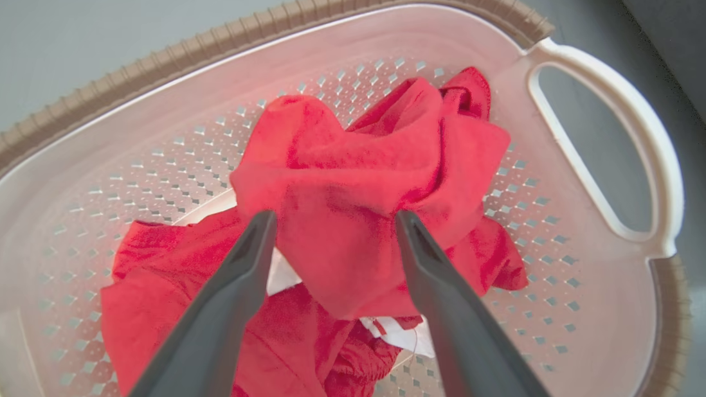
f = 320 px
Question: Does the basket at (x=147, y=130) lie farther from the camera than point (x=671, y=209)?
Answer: Yep

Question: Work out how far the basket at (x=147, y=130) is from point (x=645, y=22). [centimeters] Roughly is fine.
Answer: 46cm

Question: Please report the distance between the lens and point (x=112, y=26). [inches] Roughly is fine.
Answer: 12in

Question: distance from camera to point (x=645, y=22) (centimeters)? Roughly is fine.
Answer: 31cm

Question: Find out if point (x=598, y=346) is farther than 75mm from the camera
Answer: Yep

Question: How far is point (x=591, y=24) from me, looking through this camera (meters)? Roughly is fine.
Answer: 0.35m

